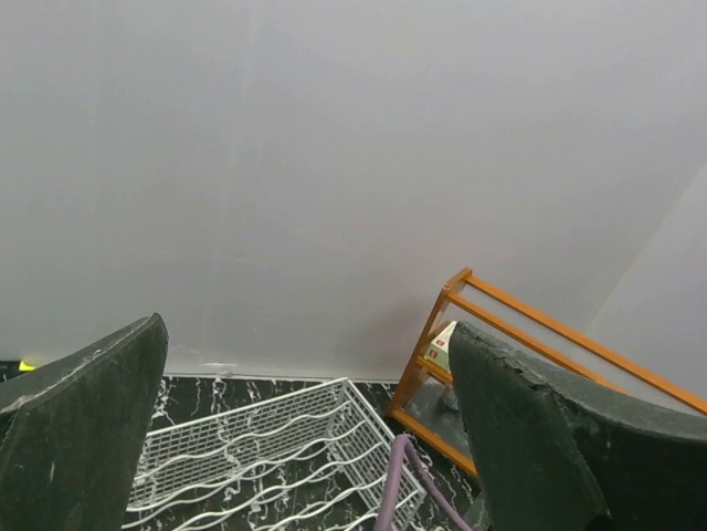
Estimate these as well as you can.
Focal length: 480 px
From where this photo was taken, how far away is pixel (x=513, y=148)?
~809mm
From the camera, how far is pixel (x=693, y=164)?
~921mm
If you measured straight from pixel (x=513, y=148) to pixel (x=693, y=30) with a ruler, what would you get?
~311mm
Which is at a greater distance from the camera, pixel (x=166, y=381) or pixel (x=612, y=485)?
Pixel (x=166, y=381)
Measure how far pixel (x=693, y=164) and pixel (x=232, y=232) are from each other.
~838mm
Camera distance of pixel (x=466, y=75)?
~721mm
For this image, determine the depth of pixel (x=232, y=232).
~754mm
